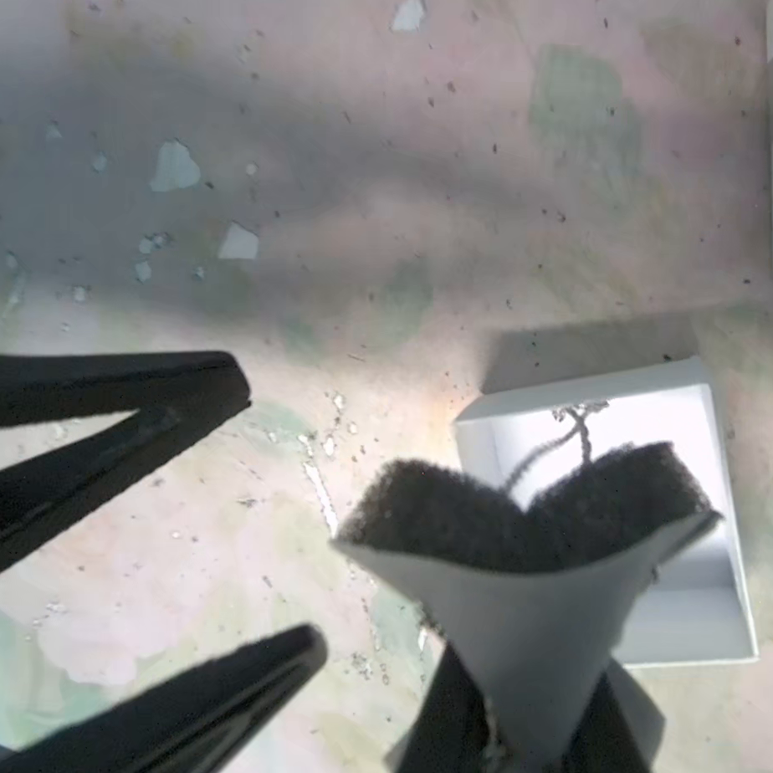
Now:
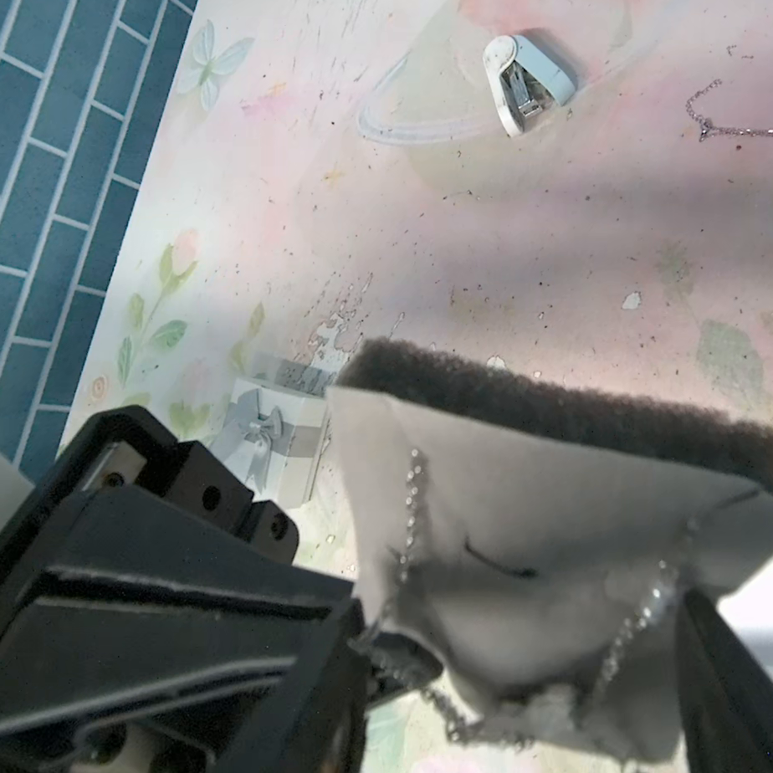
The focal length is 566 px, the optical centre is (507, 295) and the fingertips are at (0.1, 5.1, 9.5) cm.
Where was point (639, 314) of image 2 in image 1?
[424, 41]
